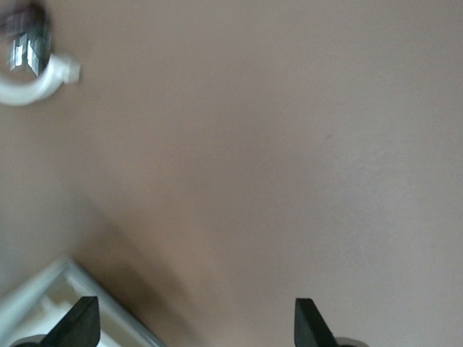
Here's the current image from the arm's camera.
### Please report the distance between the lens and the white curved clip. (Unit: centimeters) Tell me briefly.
Estimated at 39.1 cm.

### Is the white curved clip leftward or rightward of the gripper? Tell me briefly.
My answer: left.

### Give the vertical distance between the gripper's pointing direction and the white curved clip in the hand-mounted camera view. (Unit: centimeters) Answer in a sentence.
Move 18.4 cm up.

